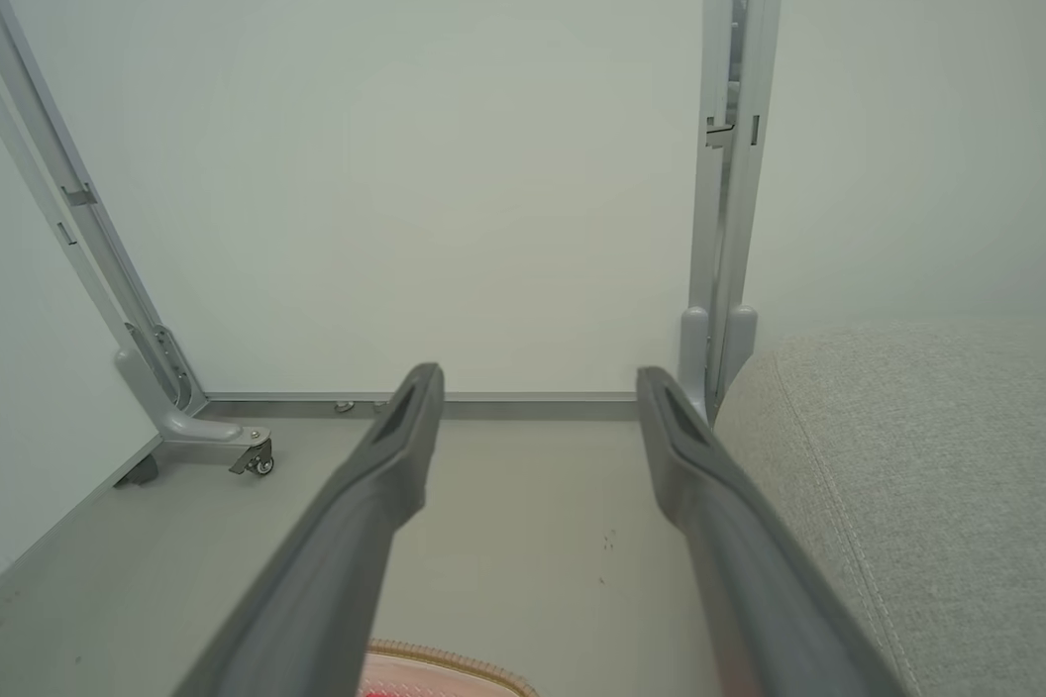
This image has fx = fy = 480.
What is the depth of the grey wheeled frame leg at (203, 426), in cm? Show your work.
Actual size ≈ 30.6 cm
Edge pixels: (124, 378), (272, 468)
Size in pixels = √((272 - 124)² + (468 - 378)²) = 173 px
Distance = focal length × actual size / size in pixels = 480 × 30.6 / 173 = 84.9 cm
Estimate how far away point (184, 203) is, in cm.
80.5
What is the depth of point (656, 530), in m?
0.715
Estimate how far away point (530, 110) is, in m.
0.648
